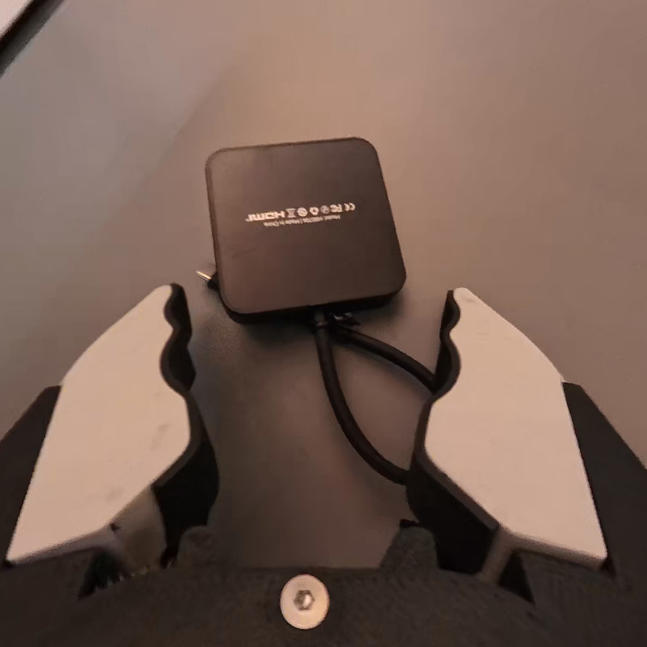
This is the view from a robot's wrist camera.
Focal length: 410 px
Say the depth of the spot at pixel [563, 171]. Answer in centimetres.
Answer:
14.9 cm
Say the depth of the spot at pixel [105, 249]. Answer in centimetres.
Answer:
16.5 cm
Say the depth of the spot at pixel [398, 395]. Answer in centimetres.
Answer:
14.0 cm
Say the depth of the spot at pixel [418, 384]. Answer in centimetres.
Answer:
14.0 cm
Say the depth of the spot at pixel [469, 136]. Answer in centimetres.
Answer:
15.7 cm
Say the depth of the spot at pixel [280, 231]. Answer in centimetres.
Answer:
13.3 cm
